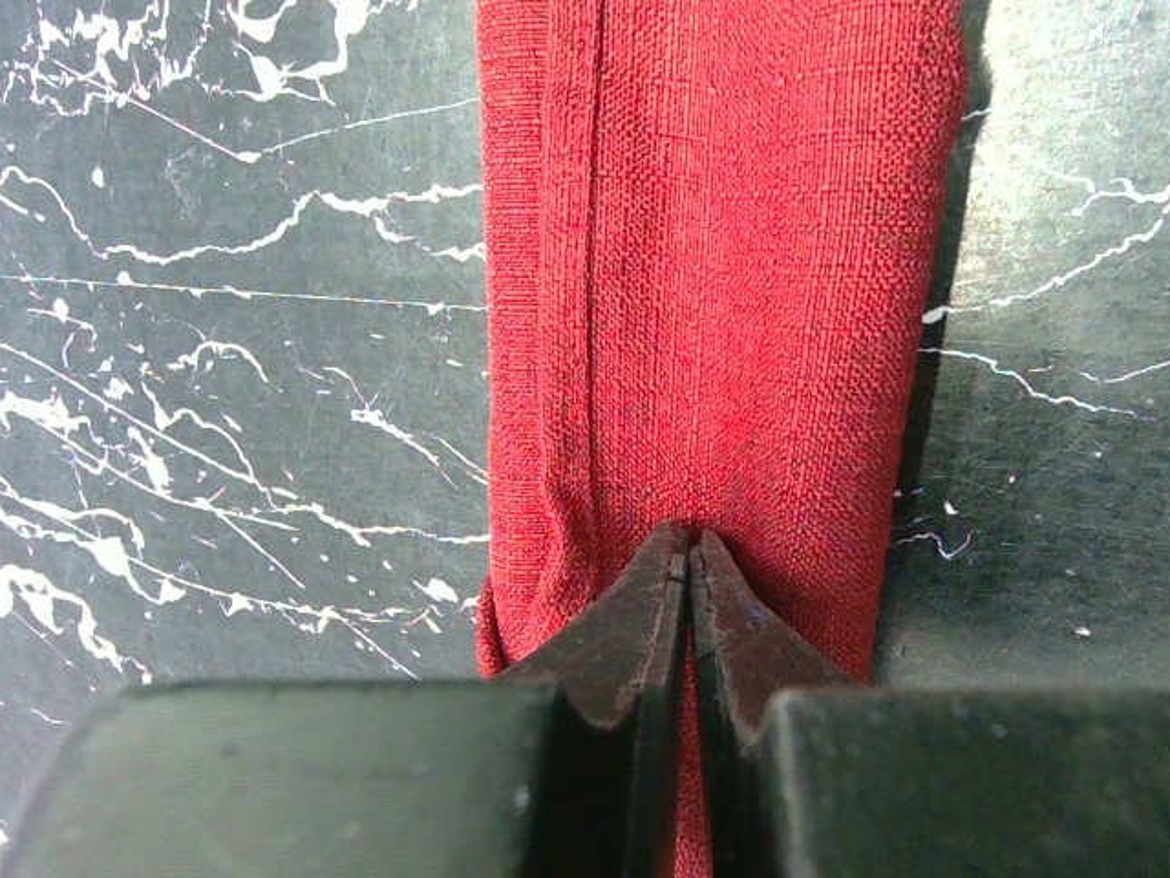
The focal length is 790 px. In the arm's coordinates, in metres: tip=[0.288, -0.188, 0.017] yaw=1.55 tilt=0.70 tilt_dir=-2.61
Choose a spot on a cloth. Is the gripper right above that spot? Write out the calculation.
Cloth: pixel (717, 132)
Going straight down, the gripper lands at: (706, 524)
Gap right in the image ≈ 0.005 m
Gap up in the image ≈ 0.072 m
Image right, in the arm's axes = (cos(yaw), sin(yaw)) = (cos(1.55), sin(1.55)) = (0.021, 1.000)
Image up, in the arm's axes = (-sin(yaw), cos(yaw)) = (-1.000, 0.021)
Move = gap right × image right + gap up × image up = 0.005 × (0.021, 1.000) + 0.072 × (-1.000, 0.021) = (-0.072, 0.007) m
Goal = tip + move = (0.288, -0.188) + (-0.072, 0.007) = (0.216, -0.181) m
Length of the move = √((-0.072)² + 0.007²) = 0.072 m
Lined up (within 0.02 m)? 0.072 ≥ 0.02, so no
